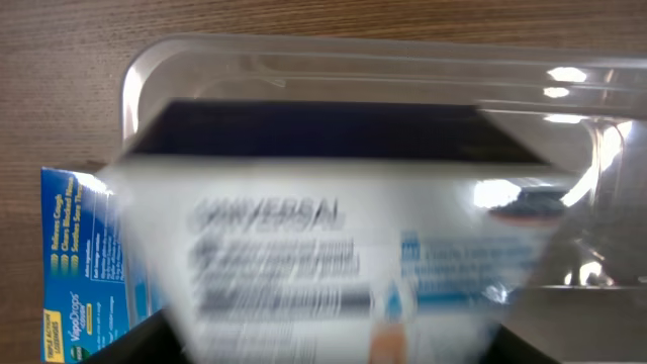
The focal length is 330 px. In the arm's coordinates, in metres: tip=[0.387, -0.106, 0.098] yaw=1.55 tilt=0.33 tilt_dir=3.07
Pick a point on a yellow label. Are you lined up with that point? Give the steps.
Yellow label: pixel (53, 329)
Spot straight below the gripper: (319, 214)
Gap right in the image ≈ -0.145 m
Gap up in the image ≈ -0.058 m
Image right, in the arm's axes = (cos(yaw), sin(yaw)) = (cos(1.55), sin(1.55)) = (0.021, 1.000)
Image up, in the arm's axes = (-sin(yaw), cos(yaw)) = (-1.000, 0.021)
Move = gap right · image right + gap up · image up = -0.145 · (0.021, 1.000) + (-0.058) · (-1.000, 0.021) = (0.055, -0.146) m
Goal = tip + move = (0.387, -0.106) + (0.055, -0.146) = (0.442, -0.252) m
Length of the move = √(0.055² + (-0.146)²) = 0.156 m
Lined up (within 0.02 m)? 0.156 ≥ 0.02, so no
